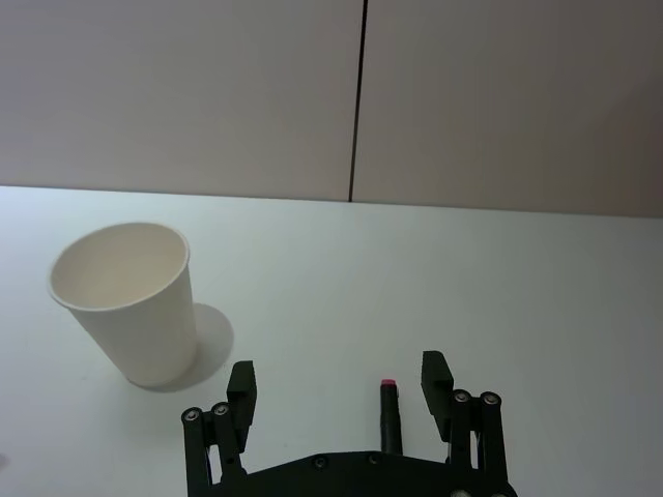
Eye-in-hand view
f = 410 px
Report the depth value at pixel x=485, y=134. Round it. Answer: 45 cm.
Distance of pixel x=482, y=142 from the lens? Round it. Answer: 45 cm.
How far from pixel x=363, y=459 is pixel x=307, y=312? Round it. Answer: 30 cm.
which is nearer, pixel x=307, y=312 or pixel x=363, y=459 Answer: Pixel x=363, y=459.
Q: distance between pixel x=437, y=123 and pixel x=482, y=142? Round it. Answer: 6 cm.
